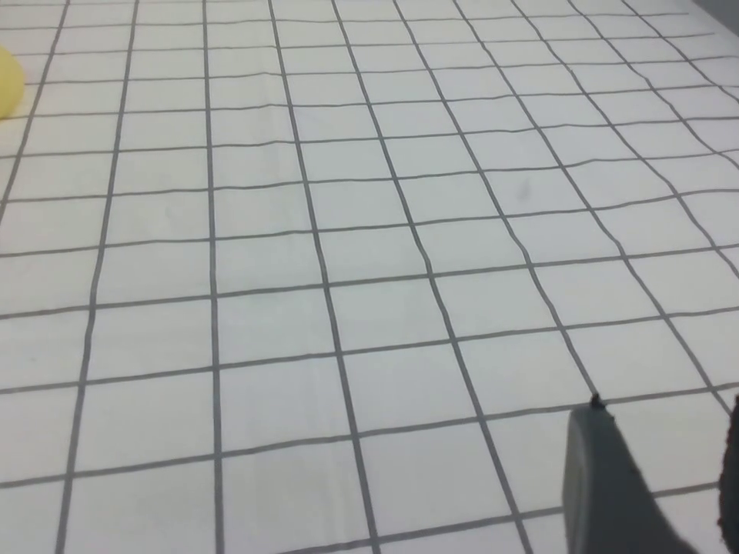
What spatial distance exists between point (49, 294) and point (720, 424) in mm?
278

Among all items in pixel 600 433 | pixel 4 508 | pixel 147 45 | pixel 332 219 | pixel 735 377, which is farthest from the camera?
pixel 147 45

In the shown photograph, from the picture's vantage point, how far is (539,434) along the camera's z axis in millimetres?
259

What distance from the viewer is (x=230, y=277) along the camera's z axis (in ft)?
1.035

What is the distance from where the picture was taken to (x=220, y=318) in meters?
0.297

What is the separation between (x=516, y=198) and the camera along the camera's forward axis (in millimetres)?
368

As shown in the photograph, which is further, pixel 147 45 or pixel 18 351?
pixel 147 45

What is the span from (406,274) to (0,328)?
170 mm

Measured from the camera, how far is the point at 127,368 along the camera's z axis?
0.275 meters

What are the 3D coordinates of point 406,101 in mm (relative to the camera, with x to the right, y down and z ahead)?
(23, -111, 441)

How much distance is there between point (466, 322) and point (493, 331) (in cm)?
1.2

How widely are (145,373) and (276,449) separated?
0.063 metres

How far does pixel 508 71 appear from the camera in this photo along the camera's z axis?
476mm

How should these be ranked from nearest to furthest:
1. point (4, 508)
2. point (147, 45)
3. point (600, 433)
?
point (600, 433) < point (4, 508) < point (147, 45)

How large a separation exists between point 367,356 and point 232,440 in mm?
63

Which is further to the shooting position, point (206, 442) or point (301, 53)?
point (301, 53)

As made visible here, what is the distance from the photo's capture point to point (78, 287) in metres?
0.307

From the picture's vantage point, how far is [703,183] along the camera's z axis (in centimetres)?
38.3

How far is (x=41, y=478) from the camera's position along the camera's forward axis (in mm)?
240

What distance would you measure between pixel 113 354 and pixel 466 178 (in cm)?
20.1

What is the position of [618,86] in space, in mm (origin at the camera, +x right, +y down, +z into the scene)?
(167, -128, 467)

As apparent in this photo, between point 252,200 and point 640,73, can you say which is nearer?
point 252,200

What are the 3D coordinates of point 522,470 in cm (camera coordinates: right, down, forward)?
(5.5, 7.0, 24.8)
